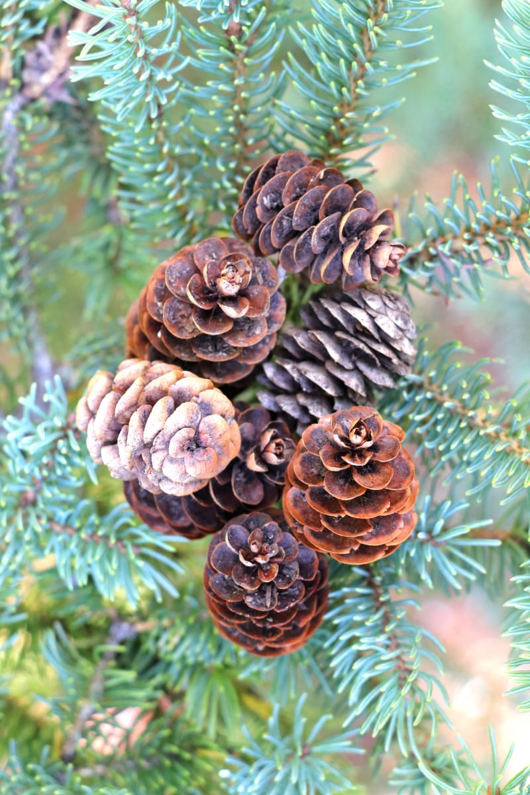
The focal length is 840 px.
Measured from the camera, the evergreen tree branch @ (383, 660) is 14.7 centimeters away.
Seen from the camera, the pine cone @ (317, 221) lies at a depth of 13.7 centimeters.
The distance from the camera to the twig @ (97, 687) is 17.4 centimeters.
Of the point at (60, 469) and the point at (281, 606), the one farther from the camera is the point at (60, 469).
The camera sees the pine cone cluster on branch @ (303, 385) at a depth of 13.9 centimeters.
